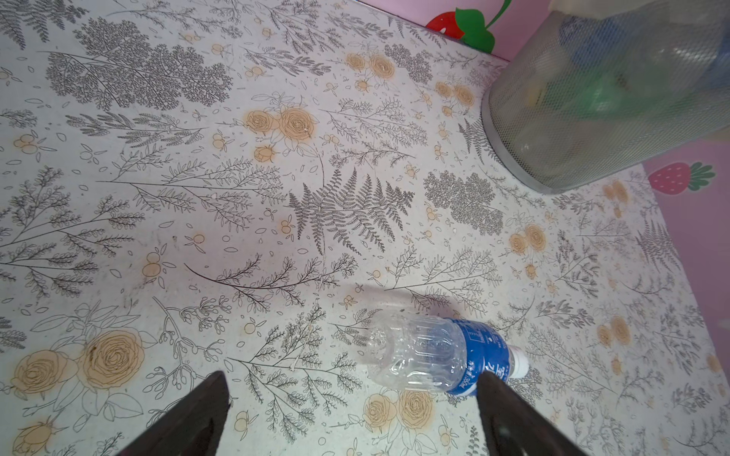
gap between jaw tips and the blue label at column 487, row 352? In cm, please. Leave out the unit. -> 17
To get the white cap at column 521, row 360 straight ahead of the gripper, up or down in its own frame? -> down
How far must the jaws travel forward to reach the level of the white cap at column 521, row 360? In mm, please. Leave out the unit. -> 111
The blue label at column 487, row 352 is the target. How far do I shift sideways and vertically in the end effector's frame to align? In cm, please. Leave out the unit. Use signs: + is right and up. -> [11, -9]
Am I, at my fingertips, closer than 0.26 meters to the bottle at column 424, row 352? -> yes
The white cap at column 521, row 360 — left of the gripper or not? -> no
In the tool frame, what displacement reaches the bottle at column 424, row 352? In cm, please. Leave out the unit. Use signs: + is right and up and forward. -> [6, -9, 9]
